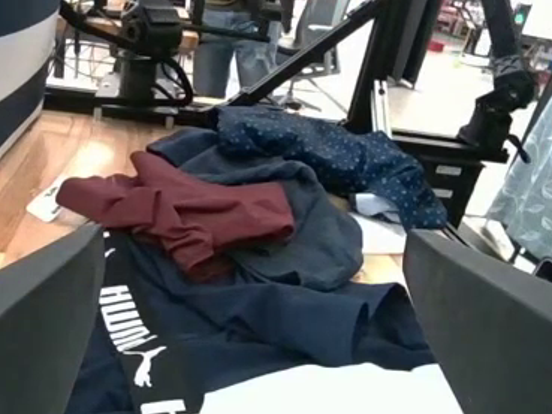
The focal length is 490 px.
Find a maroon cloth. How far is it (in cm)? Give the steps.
Location: (204, 217)
Opposite edges: (60, 190), (272, 240)
Size in the image = √((272 - 60)² + (240 - 190)²) = 218 px
Real size ≈ 21.0 cm
Depth = focal length · real size / size in the image = 490 · 21.0 / 218 = 47.2 cm
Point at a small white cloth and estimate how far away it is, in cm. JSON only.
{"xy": [361, 401], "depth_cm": 27.8}
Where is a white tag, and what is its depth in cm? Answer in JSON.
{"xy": [45, 208], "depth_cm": 50.2}
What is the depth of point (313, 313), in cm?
32.8
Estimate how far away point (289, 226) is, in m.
0.440
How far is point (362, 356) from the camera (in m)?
0.319
